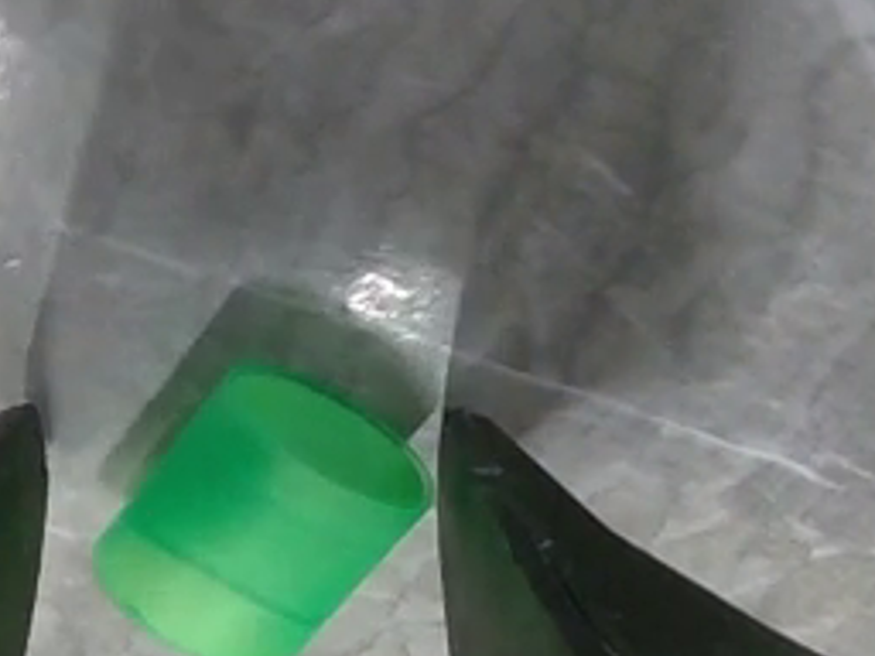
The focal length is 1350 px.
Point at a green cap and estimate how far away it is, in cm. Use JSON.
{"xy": [281, 493], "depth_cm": 13.6}
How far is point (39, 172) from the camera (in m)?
0.135
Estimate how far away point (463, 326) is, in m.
0.141
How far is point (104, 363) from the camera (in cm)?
14.8
